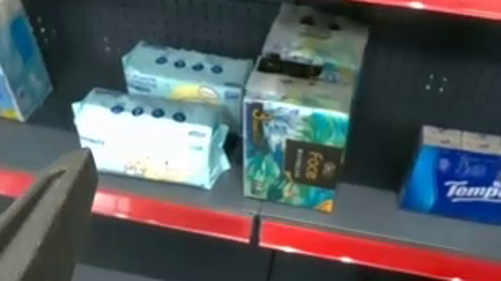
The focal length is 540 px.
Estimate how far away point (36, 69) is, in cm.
84.5
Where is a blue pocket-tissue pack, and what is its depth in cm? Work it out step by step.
Location: (153, 138)
Endpoints: (75, 126), (221, 149)
Span in the image = sqrt((221 - 75)**2 + (149 - 126)**2) = 148 px
Real span ~ 20.0 cm
Depth = focal length * real span / span in the image = 540 * 20.0 / 148 = 73.0 cm
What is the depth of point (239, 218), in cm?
74.9
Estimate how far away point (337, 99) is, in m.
0.639
